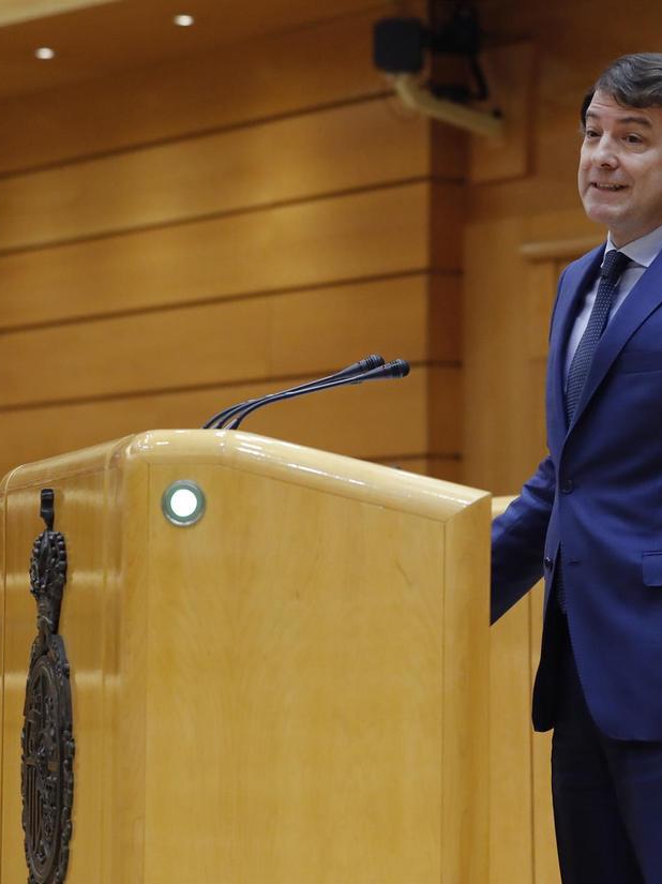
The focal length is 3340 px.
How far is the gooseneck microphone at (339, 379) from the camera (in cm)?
369.1
